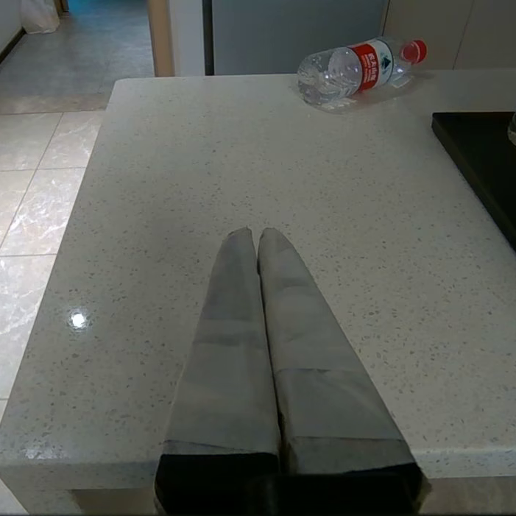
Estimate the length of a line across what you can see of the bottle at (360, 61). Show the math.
Real span ≈ 6.1 cm
Edges: (356, 44), (367, 89)
Span in the image = sqrt((367 - 356)^2 + (89 - 44)^2) = 46 px
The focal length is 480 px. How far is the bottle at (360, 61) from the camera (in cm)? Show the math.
Distance = focal length * real span / span in the image = 480 * 6.1 / 46 = 63.7 cm
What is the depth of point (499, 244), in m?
0.44
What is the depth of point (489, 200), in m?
0.47
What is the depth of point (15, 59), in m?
3.81
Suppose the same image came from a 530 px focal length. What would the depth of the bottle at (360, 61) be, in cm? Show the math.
Distance = focal length * real span / span in the image = 530 * 6.1 / 46 = 70.3 cm
